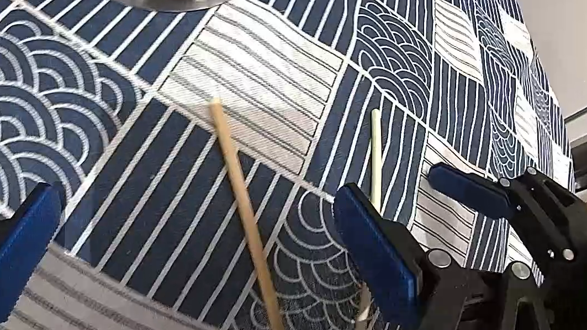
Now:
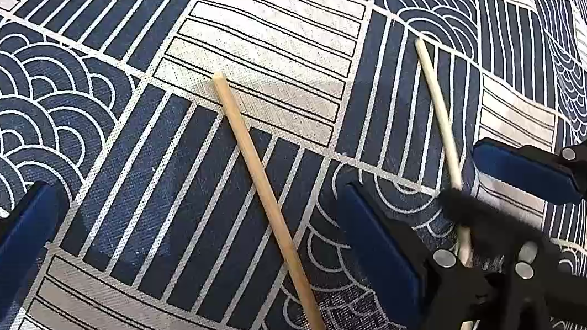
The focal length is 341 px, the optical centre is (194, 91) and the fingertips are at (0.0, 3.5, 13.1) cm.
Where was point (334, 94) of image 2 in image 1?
[308, 132]
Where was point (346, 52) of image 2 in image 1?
[322, 97]
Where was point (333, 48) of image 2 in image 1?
[312, 92]
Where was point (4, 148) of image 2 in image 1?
[1, 135]
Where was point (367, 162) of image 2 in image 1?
[327, 192]
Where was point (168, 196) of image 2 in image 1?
[163, 203]
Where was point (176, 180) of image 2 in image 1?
[171, 188]
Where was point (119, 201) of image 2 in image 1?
[117, 202]
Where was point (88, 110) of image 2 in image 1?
[92, 112]
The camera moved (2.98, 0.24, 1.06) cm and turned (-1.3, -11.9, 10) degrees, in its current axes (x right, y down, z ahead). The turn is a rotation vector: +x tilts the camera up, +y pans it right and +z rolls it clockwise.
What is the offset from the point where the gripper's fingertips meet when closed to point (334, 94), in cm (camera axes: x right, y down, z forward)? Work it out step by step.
In image 1: (308, 132)
Lens distortion: small
With the camera's turn undone = (308, 132) rotated by (1.3, 11.9, -10) degrees = (399, 99)
Disparity in x = 399 - 334 = 65 px
Pixels from centre = 399 - 194 = 205 px
Depth = (focal length * move right - pixels from centre * move ahead) / disparity = (341 * 2.98 - 205 * 1.06) / 65 = (1016.18 - 217.3) / 65 = 798.88 / 65 = 12.3 cm
Right of the camera: about 5.4 cm
Down from the camera: about 0.1 cm
From the fingertips = (right, down, depth) - fingertips = (5.4, 0.1, 12.3) - (0.0, 3.5, 13.1) = (5.4, -3.4, -0.8) cm
Between the fingers? no
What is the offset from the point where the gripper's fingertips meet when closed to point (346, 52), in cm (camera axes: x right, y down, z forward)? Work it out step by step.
In image 1: (322, 97)
Lens distortion: noticeable, but triangulation still works here
With the camera's turn undone = (322, 97) rotated by (1.3, 11.9, -10) degrees = (409, 58)
Disparity in x = 409 - 346 = 63 px
Pixels from centre = 409 - 194 = 215 px
Depth = (focal length * move right - pixels from centre * move ahead) / disparity = (341 * 2.98 - 215 * 1.06) / 63 = (1016.18 - 227.9) / 63 = 788.28 / 63 = 12.5 cm
Right of the camera: about 6.1 cm
Down from the camera: about -1.6 cm
From the fingertips = (right, down, depth) - fingertips = (6.1, -1.6, 12.5) - (0.0, 3.5, 13.1) = (6.1, -5.1, -0.6) cm
Between the fingers? no
